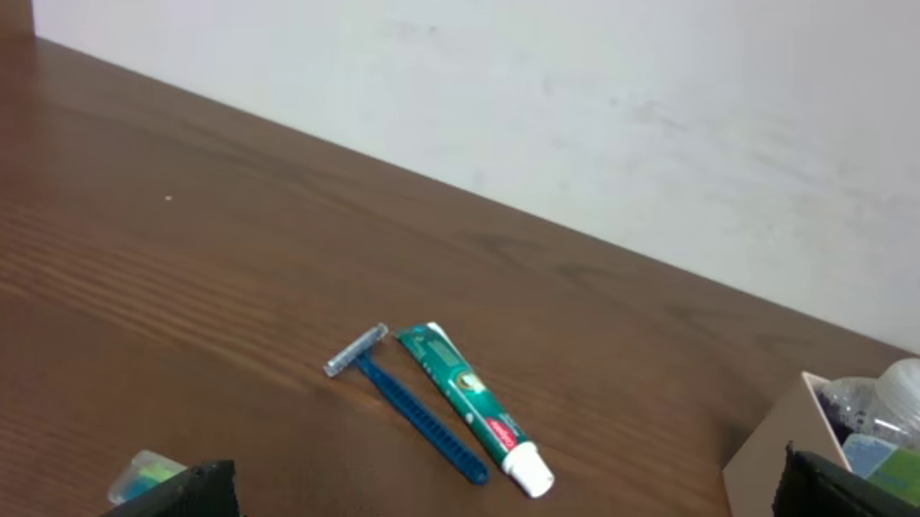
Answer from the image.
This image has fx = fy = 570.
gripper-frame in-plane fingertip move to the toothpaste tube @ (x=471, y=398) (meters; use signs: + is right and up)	-0.016, -0.133
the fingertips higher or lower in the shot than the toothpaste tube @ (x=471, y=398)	lower
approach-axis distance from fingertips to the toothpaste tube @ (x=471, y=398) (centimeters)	19.8
